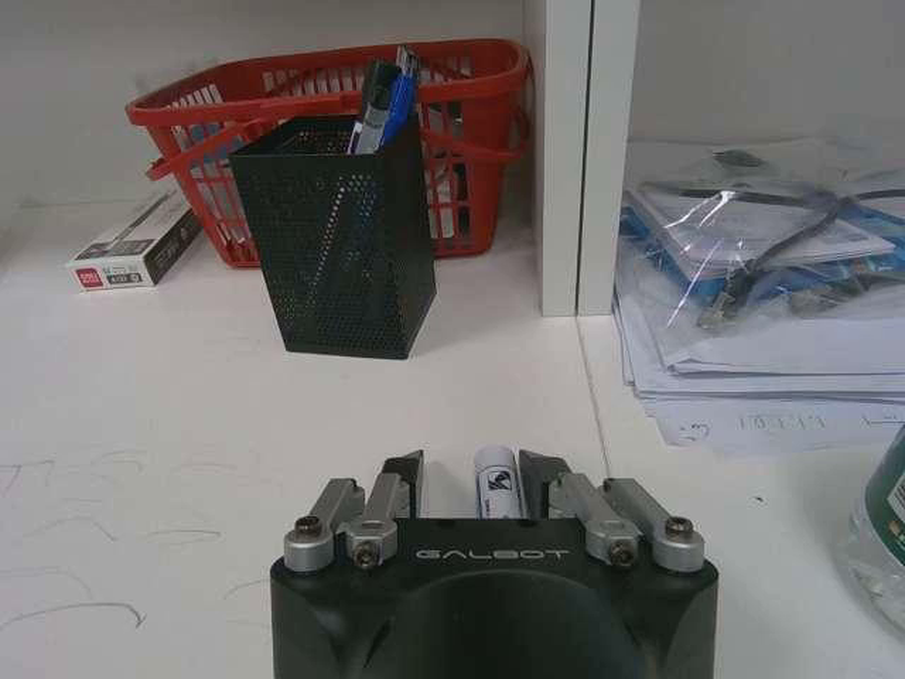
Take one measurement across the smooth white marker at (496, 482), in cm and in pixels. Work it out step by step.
Real size ≈ 1.6 cm
Opposite edges: (475, 484), (517, 481)
Size in pixels = √((517 - 475)² + (484 - 481)²) = 42 px
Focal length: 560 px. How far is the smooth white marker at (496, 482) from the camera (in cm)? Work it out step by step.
Distance from the camera = focal length × real size / size in pixels = 560 × 1.6 / 42 = 21.3 cm
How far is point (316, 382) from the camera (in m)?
0.288
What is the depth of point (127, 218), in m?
0.448
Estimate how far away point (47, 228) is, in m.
0.513
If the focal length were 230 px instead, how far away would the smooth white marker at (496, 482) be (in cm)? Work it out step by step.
Distance from the camera = focal length × real size / size in pixels = 230 × 1.6 / 42 = 8.8 cm
